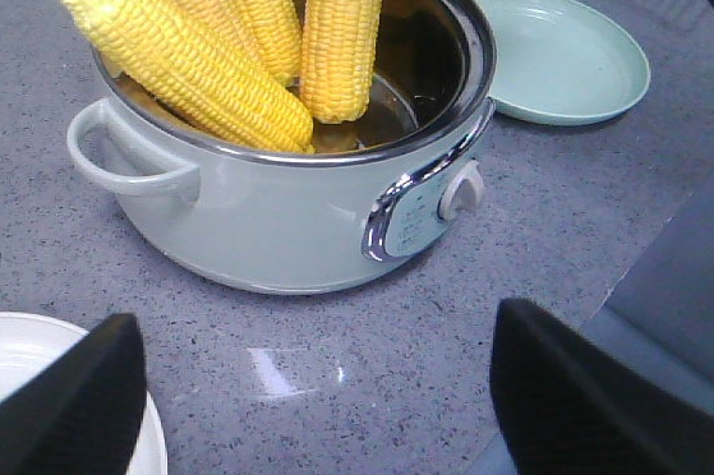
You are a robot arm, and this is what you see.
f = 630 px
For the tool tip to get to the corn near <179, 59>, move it 7 cm to the left, 1 cm up and 23 cm forward.
